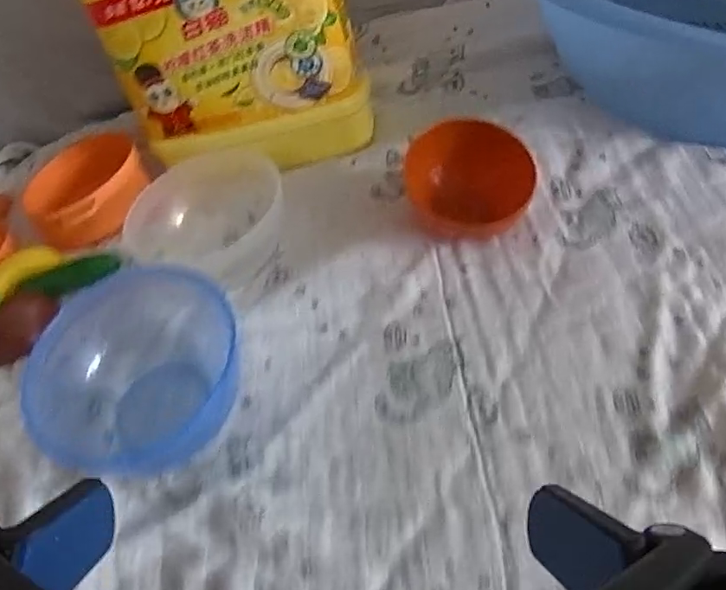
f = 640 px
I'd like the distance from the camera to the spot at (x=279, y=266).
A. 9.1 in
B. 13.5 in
B. 13.5 in

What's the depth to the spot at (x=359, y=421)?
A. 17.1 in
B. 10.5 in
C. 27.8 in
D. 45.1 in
B. 10.5 in

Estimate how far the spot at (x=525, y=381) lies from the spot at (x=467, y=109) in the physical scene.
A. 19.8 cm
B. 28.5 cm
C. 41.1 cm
A. 19.8 cm

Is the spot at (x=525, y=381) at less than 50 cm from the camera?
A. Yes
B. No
A. Yes

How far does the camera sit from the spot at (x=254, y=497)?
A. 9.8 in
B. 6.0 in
A. 9.8 in

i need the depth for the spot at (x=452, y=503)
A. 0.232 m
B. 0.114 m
A. 0.232 m

